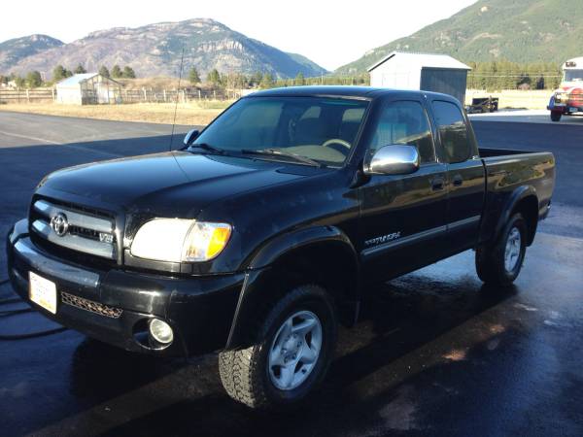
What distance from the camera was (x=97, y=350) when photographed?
4102 mm

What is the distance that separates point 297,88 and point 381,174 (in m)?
1.32

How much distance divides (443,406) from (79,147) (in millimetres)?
15647

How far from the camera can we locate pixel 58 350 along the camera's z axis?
13.4 ft

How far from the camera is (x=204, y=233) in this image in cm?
290

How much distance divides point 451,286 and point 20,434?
4.16 meters

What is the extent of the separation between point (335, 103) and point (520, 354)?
7.62ft

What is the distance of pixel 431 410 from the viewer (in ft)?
11.3

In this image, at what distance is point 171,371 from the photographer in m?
3.84

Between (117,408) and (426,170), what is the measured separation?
2.73 metres

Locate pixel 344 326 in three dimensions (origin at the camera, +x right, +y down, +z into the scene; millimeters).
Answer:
(405, 829, 4395)

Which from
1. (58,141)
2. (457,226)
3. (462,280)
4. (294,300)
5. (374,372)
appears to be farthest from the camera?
(58,141)

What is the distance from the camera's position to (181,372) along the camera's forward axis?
3.83 meters

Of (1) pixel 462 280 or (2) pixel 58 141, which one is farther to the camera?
(2) pixel 58 141

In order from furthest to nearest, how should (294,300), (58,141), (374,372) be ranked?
(58,141), (374,372), (294,300)

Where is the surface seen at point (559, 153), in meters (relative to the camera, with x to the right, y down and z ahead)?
(7.84, -1.89, 16.81)

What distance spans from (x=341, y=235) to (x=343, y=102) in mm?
1218

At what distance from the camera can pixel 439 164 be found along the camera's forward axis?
4.59 metres

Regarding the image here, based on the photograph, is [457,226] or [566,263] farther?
[566,263]

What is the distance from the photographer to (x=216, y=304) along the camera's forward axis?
2.84 meters

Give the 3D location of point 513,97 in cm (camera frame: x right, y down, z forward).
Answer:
(2457, -1339, 6353)

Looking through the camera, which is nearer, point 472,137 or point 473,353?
point 473,353

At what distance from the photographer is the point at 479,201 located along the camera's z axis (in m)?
5.11
